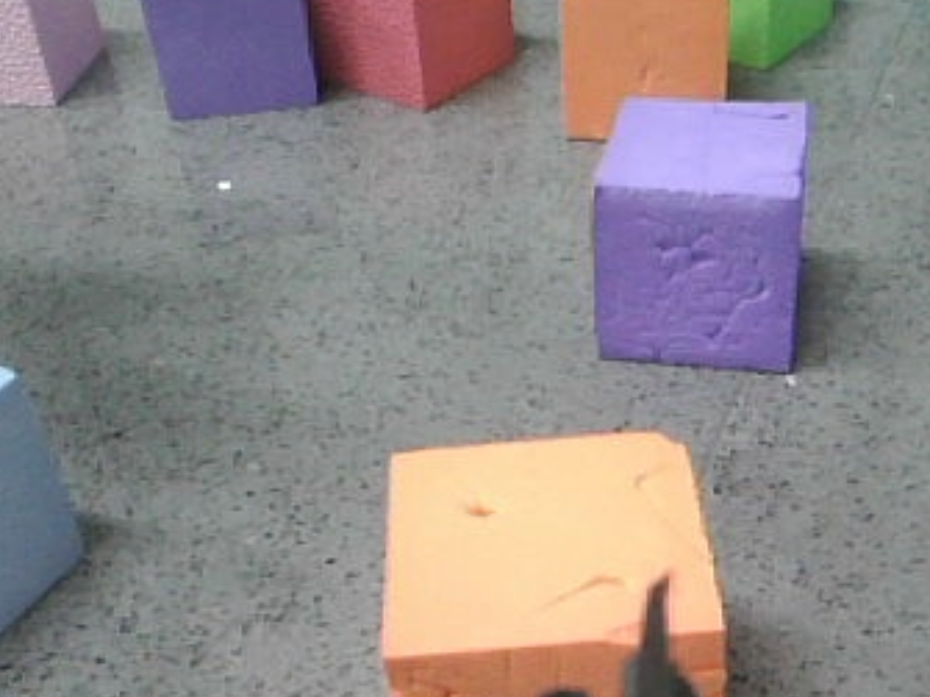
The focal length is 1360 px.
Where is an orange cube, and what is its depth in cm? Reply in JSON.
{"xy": [531, 545], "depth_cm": 26.8}
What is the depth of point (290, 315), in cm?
44.4
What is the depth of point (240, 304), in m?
0.449
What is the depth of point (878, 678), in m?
0.315
